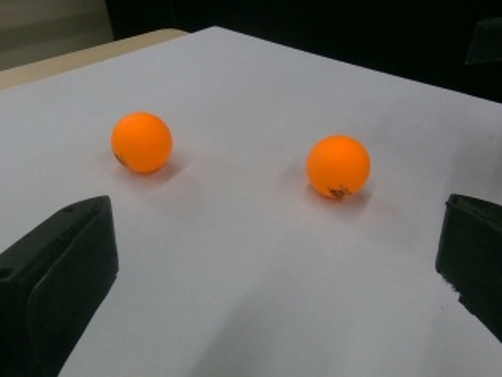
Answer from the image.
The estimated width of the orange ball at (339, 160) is 3.7cm.
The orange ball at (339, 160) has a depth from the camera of 20.4cm.
